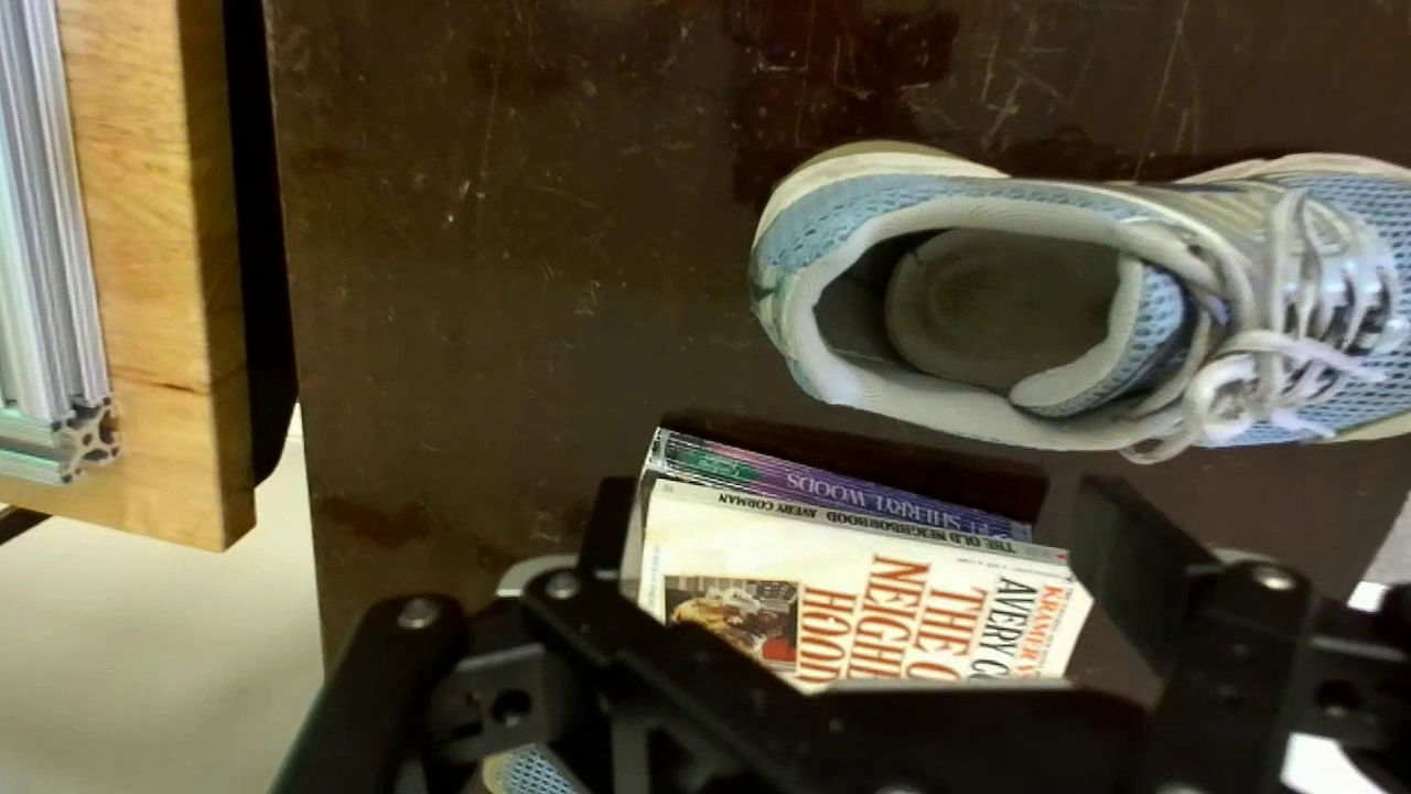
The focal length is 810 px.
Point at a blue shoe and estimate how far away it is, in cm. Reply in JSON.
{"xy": [1149, 321], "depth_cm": 19.6}
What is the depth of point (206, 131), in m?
0.356
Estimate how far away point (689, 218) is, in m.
0.317
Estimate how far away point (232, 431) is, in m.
0.428
